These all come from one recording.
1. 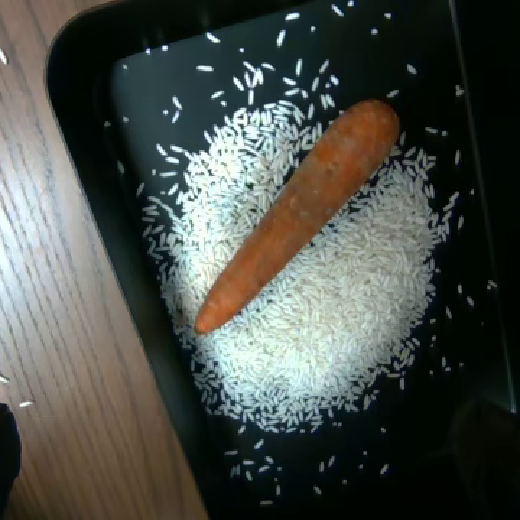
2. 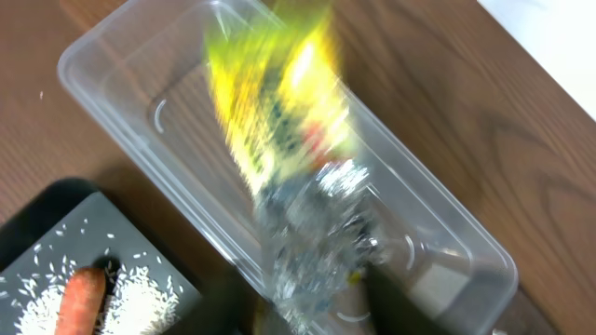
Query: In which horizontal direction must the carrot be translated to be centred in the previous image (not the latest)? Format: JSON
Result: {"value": "left"}
